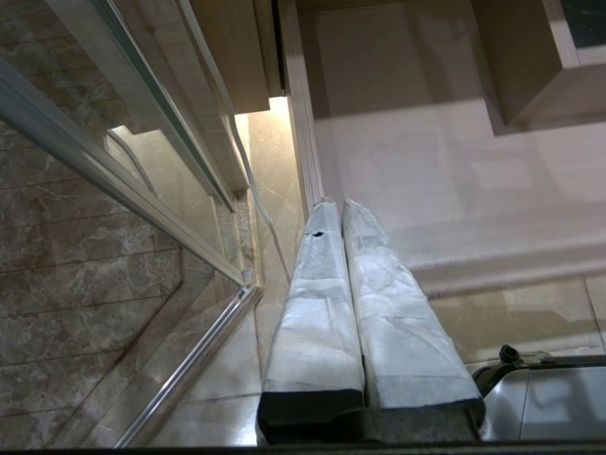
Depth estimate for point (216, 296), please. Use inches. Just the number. 26.1
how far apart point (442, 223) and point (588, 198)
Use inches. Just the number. 7.1
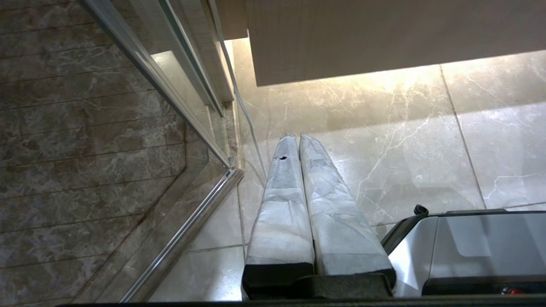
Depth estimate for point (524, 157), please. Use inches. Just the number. 26.4
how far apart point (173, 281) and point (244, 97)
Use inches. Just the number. 18.6
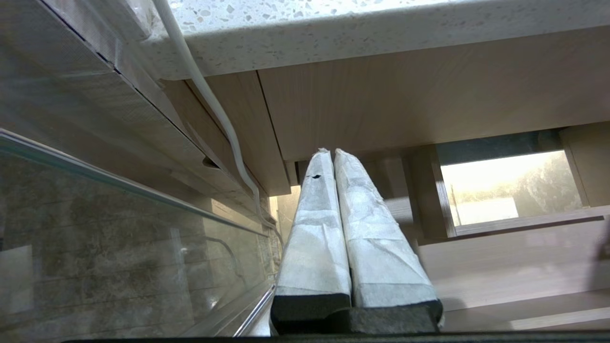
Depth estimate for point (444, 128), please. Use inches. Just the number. 17.0
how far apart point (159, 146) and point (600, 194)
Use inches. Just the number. 34.9
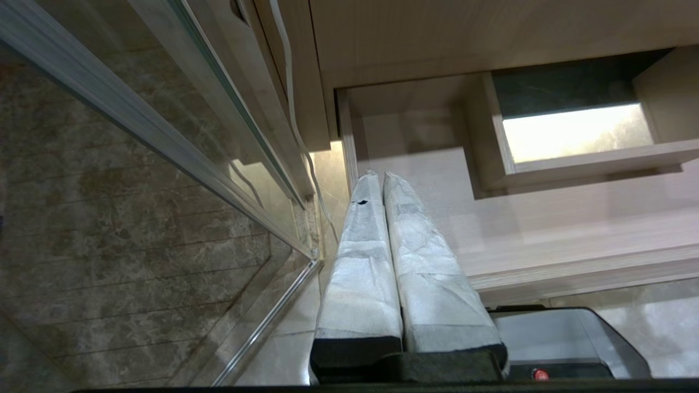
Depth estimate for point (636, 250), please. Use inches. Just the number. 26.5
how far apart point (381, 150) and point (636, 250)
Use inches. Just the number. 20.9
